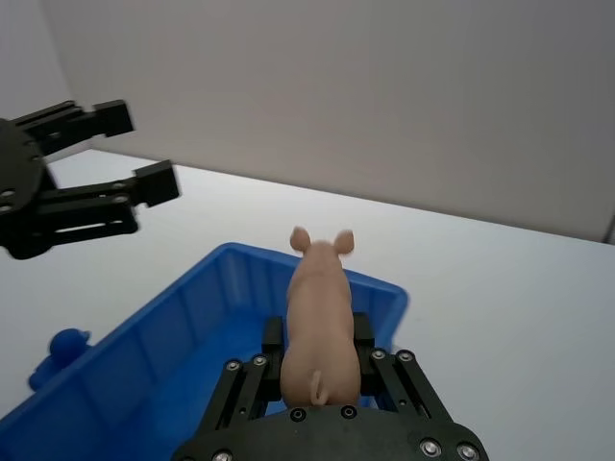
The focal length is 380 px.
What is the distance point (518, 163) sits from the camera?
1.483 ft

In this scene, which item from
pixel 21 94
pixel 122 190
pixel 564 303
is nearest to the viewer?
pixel 122 190

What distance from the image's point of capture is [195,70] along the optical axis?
59.5 cm

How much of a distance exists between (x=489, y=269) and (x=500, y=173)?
133 millimetres

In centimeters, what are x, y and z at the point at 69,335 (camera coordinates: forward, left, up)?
(29.8, 18.8, -8.3)

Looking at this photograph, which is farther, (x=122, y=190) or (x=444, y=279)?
(x=444, y=279)

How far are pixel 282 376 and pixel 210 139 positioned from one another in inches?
23.03

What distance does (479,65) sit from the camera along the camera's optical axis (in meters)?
0.42

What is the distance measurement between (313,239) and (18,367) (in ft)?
1.06

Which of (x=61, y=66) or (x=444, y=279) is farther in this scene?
(x=61, y=66)

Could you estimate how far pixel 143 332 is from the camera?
0.28 meters

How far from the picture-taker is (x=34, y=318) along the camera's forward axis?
39.0 centimetres

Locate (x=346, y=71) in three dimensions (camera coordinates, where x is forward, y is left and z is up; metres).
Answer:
(0.489, -0.052, 0.207)

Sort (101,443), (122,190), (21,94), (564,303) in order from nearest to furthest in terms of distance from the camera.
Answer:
(122,190)
(101,443)
(564,303)
(21,94)

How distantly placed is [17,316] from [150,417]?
0.22 metres

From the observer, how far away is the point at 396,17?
432 mm

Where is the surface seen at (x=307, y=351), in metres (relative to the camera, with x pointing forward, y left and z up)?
(0.133, 0.000, -0.042)

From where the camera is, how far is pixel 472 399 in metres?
0.29

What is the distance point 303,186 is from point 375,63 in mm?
220

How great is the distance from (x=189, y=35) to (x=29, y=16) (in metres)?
0.33

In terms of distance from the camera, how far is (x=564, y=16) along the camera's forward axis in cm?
36.6

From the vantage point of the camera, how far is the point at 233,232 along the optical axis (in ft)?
1.67

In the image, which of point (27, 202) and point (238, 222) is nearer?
point (27, 202)
